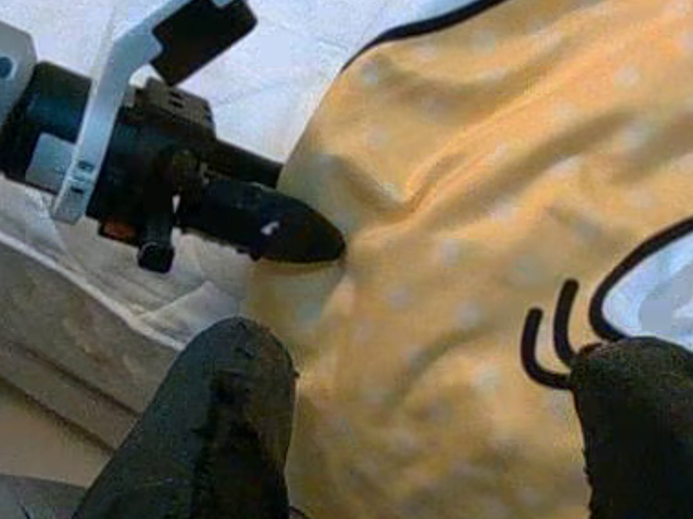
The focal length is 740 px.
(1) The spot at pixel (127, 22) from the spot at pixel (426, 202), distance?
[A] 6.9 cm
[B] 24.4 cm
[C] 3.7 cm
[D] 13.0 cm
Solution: D
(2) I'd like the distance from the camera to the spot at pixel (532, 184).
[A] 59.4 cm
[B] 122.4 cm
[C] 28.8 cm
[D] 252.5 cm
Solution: C
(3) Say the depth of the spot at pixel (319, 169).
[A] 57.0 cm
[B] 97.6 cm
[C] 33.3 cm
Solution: C
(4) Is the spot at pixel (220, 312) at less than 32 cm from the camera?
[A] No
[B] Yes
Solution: A
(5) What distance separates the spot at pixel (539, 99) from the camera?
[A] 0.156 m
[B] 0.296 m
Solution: B
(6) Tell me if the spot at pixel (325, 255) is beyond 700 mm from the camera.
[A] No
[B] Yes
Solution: A
